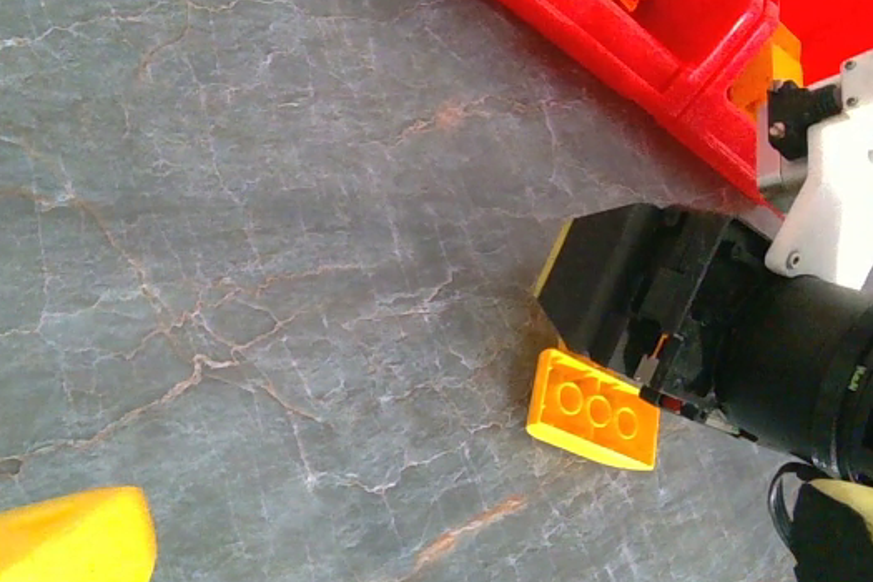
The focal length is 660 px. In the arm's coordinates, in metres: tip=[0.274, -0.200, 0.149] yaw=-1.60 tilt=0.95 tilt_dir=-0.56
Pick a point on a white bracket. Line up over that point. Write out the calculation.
White bracket: at (833, 200)
Where the gripper would land: (217, 510)
Offset right in the image ≈ 0.146 m
Offset up in the image ≈ 0.090 m
Image right, in the arm's axes = (cos(yaw), sin(yaw)) = (cos(-1.60), sin(-1.60)) = (-0.029, -1.000)
Image up, in the arm's axes = (-sin(yaw), cos(yaw)) = (1.000, -0.029)
Move = offset right · image right + offset up · image up = 0.146 · (-0.029, -1.000) + 0.090 · (1.000, -0.029) = (0.086, -0.149) m
New position = tip + move = (0.274, -0.200) + (0.086, -0.149) = (0.360, -0.349) m
Distance to move = √(0.086² + (-0.149)²) = 0.172 m
Already lined up (within 0.02 m)? 0.172 ≥ 0.02, so no
